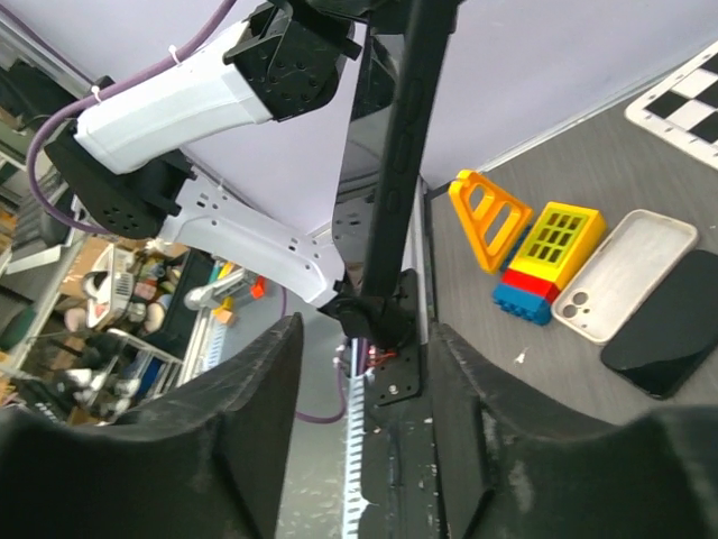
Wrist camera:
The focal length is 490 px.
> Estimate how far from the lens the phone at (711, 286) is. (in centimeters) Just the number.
43.9
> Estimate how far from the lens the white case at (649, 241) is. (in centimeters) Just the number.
50.4
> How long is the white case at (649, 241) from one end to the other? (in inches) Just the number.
6.0
